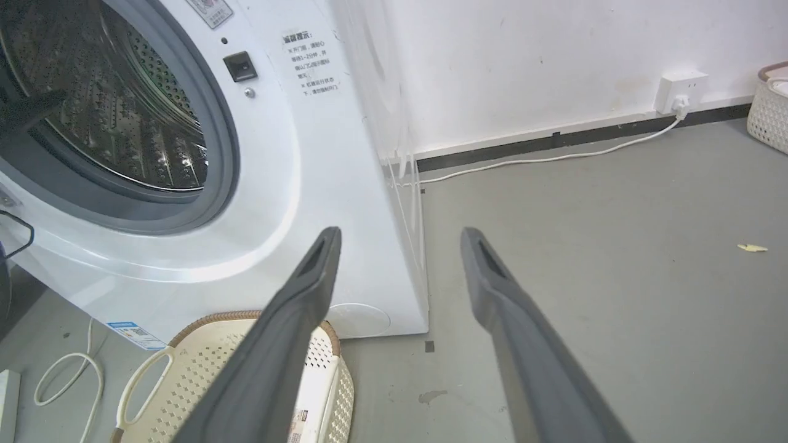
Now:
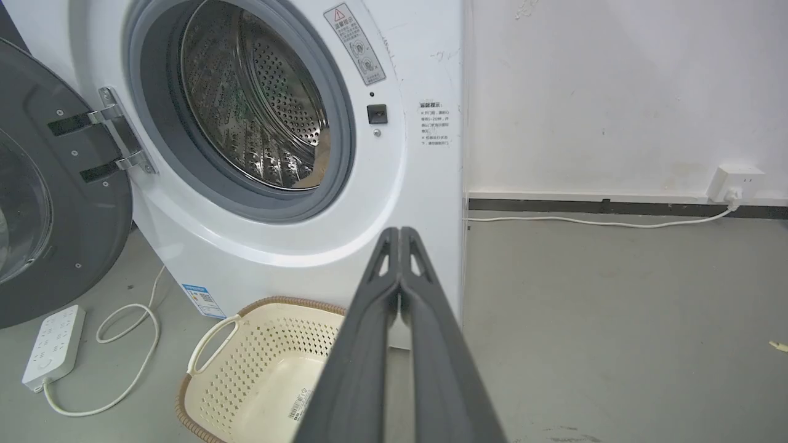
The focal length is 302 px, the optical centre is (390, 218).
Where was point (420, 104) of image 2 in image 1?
[283, 39]
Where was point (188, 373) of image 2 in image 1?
[118, 427]
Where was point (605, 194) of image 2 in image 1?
[554, 127]
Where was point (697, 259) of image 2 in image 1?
[655, 176]
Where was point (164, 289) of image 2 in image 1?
[102, 330]
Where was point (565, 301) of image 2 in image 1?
[531, 247]
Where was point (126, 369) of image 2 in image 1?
[74, 428]
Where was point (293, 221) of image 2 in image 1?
[196, 225]
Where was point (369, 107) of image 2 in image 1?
[227, 59]
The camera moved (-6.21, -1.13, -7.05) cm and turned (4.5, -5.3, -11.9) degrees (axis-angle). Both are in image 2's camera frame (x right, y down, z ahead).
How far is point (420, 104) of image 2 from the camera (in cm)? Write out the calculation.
Match in image 1: (283, 39)
Lens distortion: small
Corrected for the turn = (283, 39) rotated by (-4.5, 5.3, 11.9) degrees = (351, 59)
Shift in x = 351 - 420 = -69 px
Pixels from centre = 351 - 390 = -39 px
Depth = (focal length × move right - pixels from centre × move ahead) / shift = (302 × (-6.21) - (-39) × (-7.05)) / (-69) = (-1875.42 - 274.95) / (-69) = -2150.37 / (-69) = 31.2 cm
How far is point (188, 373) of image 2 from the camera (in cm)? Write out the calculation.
Match in image 1: (118, 427)
Lens distortion: too large to triangulate
Depth by eye ≈ 46.2 cm
